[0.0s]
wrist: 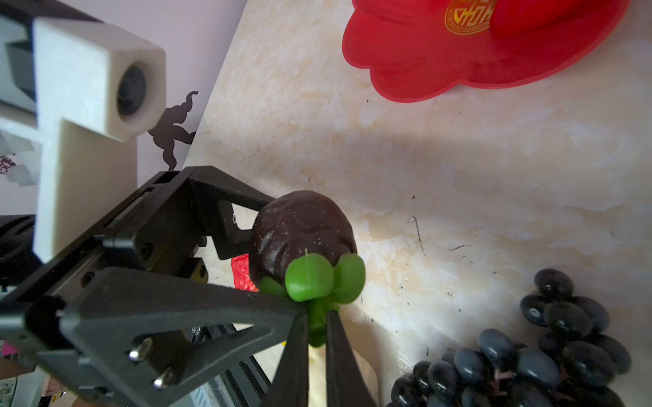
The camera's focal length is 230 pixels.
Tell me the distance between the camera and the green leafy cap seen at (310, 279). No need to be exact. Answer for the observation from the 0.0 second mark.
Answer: About 9 centimetres.
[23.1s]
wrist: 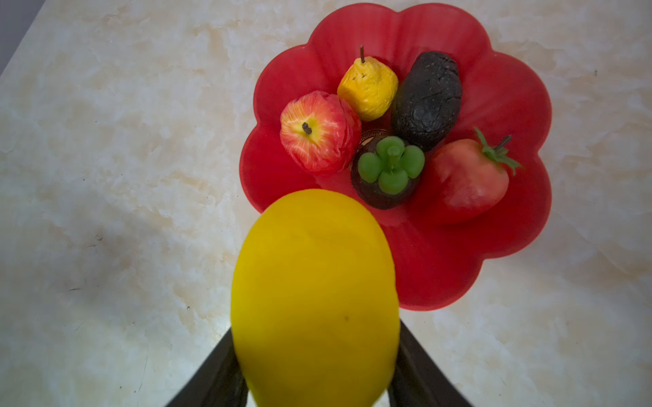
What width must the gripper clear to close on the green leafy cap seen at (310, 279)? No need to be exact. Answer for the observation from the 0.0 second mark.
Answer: About 2 centimetres.
